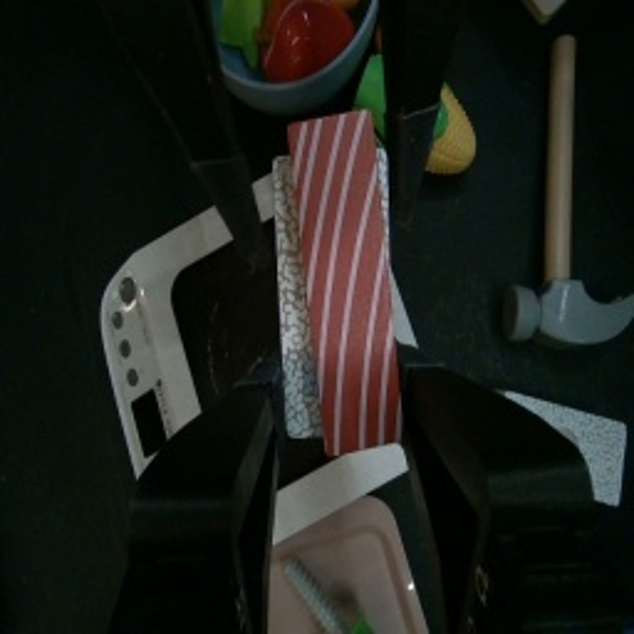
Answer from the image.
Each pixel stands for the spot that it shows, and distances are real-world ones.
1. Estimate the distance that separates the spot at pixel (132,305) and the spot at pixel (333,531).
15.9 cm
2. Camera-to-spot at pixel (546,48) range?
26.2 cm
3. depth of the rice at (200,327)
I can't tell, because I don't see any rice.
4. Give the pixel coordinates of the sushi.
The camera can't see the sushi from here.
